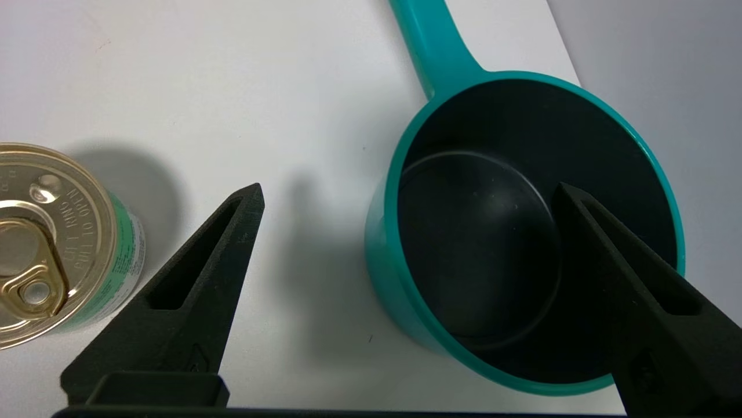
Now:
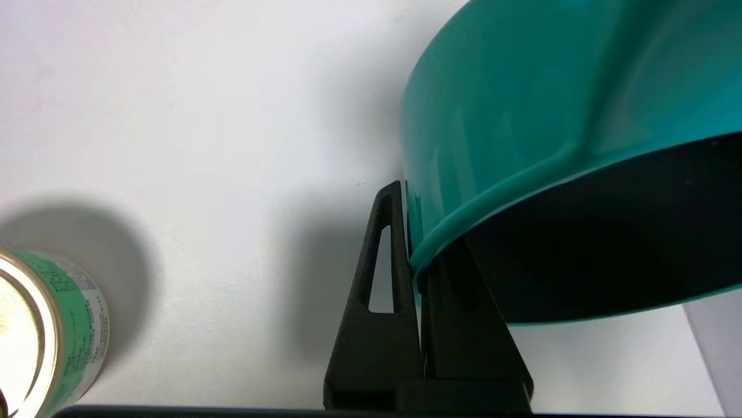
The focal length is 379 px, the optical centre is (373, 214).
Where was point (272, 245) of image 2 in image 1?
[286, 199]
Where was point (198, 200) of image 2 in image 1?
[225, 155]
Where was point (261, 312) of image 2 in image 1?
[273, 254]
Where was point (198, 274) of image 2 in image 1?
hidden
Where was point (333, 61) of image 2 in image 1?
[346, 52]
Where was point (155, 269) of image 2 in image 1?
[185, 207]
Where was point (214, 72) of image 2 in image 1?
[245, 54]
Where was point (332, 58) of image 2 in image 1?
[345, 49]
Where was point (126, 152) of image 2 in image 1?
[168, 111]
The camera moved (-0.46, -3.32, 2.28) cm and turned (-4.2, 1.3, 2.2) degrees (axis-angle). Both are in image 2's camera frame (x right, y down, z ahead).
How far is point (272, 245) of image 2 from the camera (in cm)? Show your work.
In image 1: (286, 199)
Lens distortion: small
Corrected for the turn = (286, 199) rotated by (4.2, -1.3, -2.2) degrees = (275, 174)
Shift in y = 174 − 245 = -71 px
Pixels from centre = 174 − 214 = -40 px
Depth = (focal length × move down − pixels from centre × move ahead) / shift = (379 × (-3.32) − (-40) × 2.28) / (-71) = (-1258.28 − (-91.2)) / (-71) = -1167.08 / (-71) = 16.4 cm
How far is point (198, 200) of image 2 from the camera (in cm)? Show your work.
In image 1: (225, 155)
Lens distortion: small
Corrected for the turn = (225, 155) rotated by (4.2, -1.3, -2.2) degrees = (210, 132)
Shift in y = 132 − 200 = -68 px
Pixels from centre = 132 − 214 = -82 px
Depth = (focal length × move down − pixels from centre × move ahead) / shift = (379 × (-3.32) − (-82) × 2.28) / (-68) = (-1258.28 − (-186.96)) / (-68) = -1071.32 / (-68) = 15.8 cm
